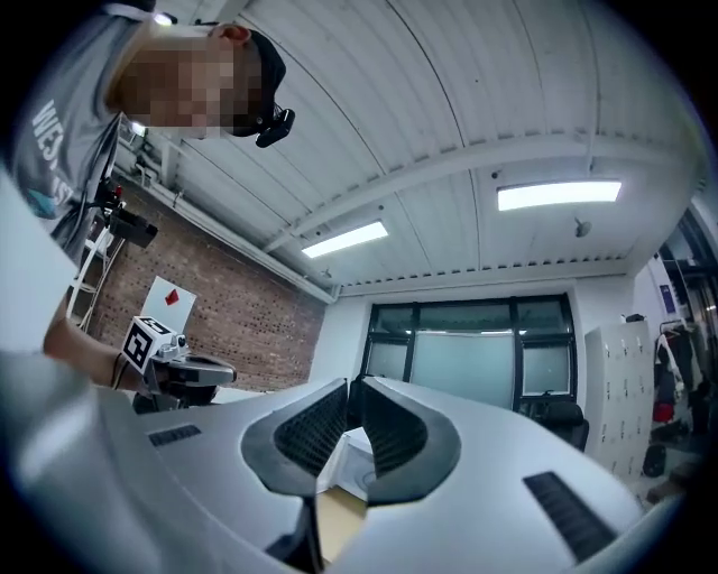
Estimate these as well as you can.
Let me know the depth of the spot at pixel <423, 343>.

I'd say 112.2 inches.

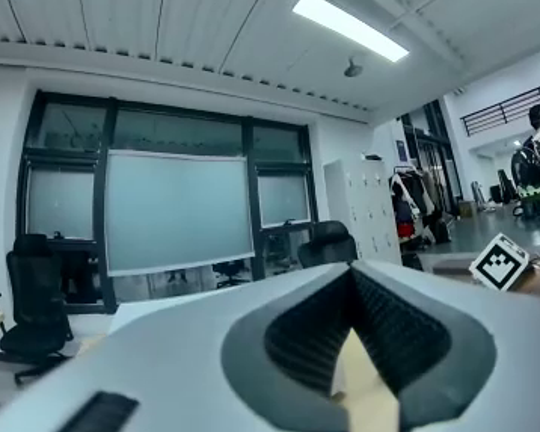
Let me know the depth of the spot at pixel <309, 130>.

I'd say 131.0 inches.

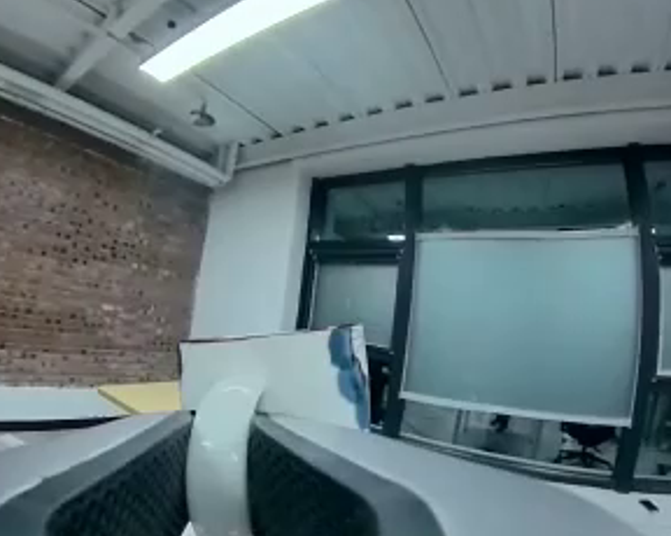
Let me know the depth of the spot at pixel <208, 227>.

I'd say 139.1 inches.

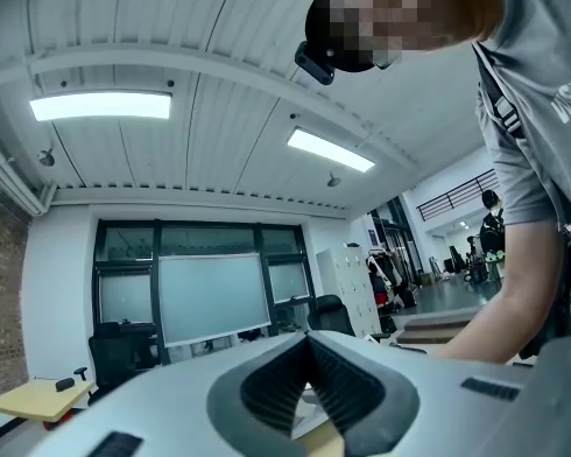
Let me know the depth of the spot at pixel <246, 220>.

I'd say 126.6 inches.

